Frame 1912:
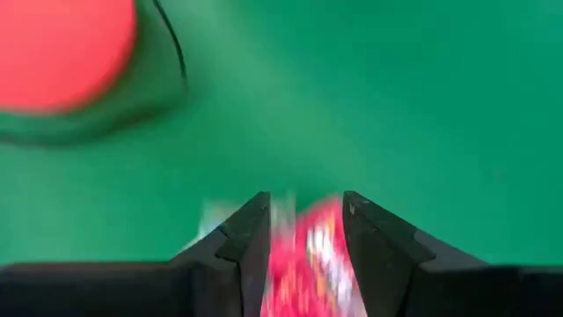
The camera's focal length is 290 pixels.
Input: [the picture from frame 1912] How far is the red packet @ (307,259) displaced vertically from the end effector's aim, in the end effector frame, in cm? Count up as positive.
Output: -7.4
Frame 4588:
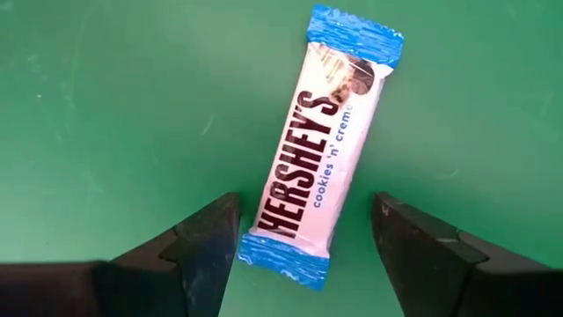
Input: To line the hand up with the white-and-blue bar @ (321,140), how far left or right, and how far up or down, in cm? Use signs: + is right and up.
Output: [0.4, 2.6]
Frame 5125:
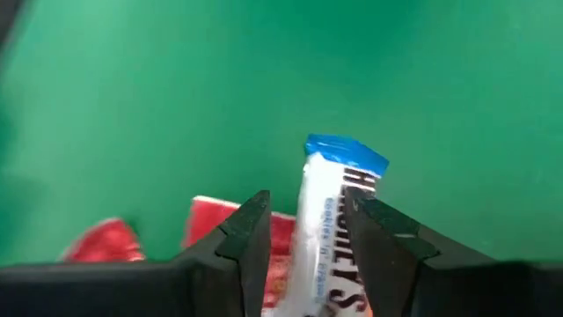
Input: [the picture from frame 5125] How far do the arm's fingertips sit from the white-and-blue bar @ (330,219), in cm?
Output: 1.2
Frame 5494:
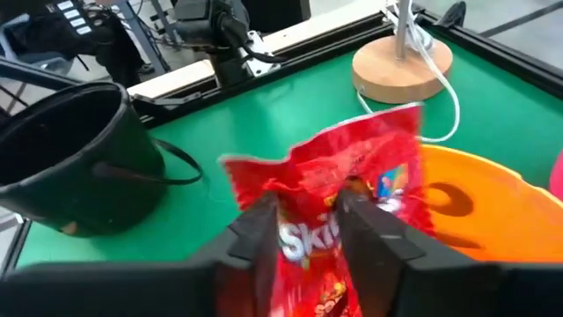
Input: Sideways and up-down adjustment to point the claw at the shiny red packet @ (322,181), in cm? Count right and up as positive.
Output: [0.5, 1.0]
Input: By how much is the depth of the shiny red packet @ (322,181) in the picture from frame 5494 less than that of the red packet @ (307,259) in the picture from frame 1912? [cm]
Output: 8.3
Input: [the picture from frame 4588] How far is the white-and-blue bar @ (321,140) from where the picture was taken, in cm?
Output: 9.9
